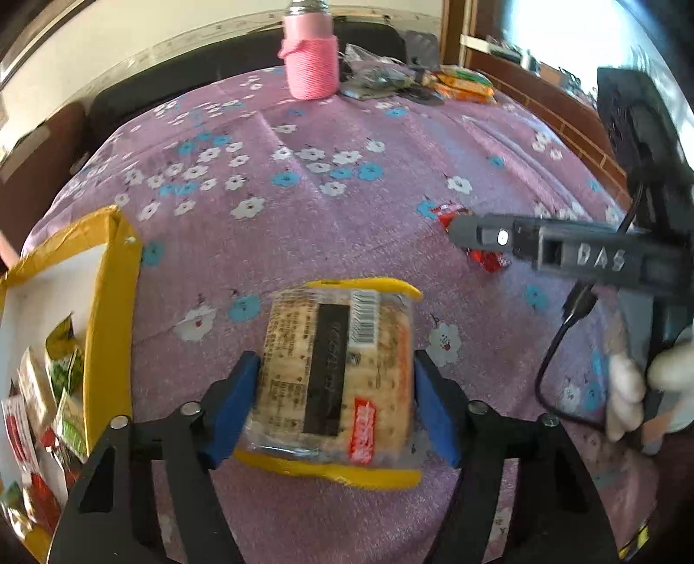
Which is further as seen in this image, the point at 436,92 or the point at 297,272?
the point at 436,92

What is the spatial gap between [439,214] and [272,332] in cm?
15.0

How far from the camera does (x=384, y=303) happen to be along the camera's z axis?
12.1cm

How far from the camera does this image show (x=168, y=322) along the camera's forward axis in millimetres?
142

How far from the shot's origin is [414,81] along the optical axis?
0.341 meters

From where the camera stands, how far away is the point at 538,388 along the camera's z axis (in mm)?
114

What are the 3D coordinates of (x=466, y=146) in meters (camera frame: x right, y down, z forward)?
(0.150, -0.156, 0.247)

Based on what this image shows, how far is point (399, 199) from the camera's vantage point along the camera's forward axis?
0.644 feet

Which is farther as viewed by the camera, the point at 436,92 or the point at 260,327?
the point at 436,92

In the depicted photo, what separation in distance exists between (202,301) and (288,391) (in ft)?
0.281

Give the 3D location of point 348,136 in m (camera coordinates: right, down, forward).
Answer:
(0.015, -0.156, 0.251)

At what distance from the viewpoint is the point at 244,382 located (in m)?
0.094

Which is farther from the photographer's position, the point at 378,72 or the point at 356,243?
the point at 378,72

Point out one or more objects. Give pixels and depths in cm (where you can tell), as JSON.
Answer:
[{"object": "yellow box", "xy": [111, 313], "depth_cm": 11.5}, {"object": "clear-wrapped cracker pack", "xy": [336, 382]}]

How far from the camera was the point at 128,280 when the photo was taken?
0.144 meters

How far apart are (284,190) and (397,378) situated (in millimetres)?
166

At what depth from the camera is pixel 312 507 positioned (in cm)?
9.0

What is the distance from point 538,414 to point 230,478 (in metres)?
0.167
